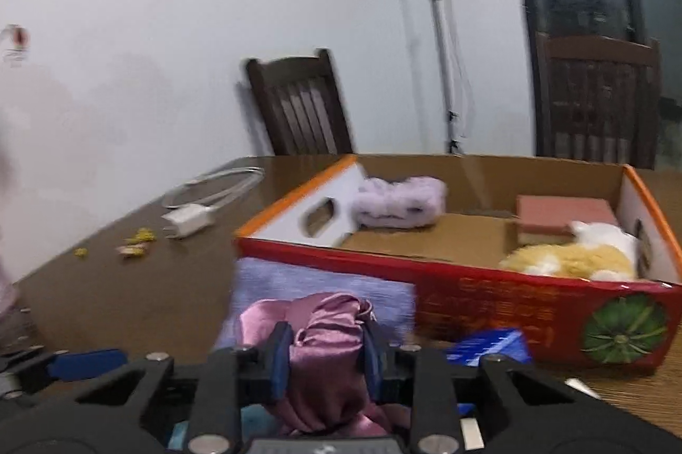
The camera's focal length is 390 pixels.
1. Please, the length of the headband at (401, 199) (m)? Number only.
0.107
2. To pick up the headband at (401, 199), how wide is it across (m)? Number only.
0.053
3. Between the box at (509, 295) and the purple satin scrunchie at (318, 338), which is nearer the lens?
purple satin scrunchie
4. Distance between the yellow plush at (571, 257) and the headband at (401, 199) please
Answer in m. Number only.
0.208
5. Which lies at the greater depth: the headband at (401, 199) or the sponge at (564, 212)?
headband
